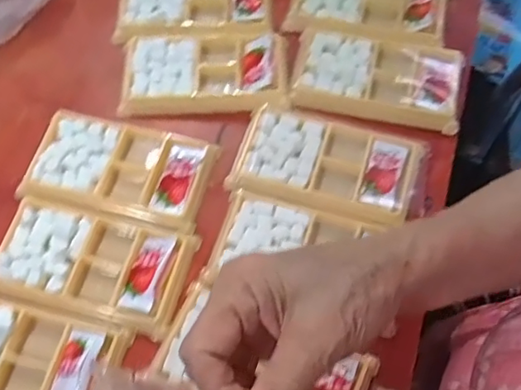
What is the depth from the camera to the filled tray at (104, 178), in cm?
42.7
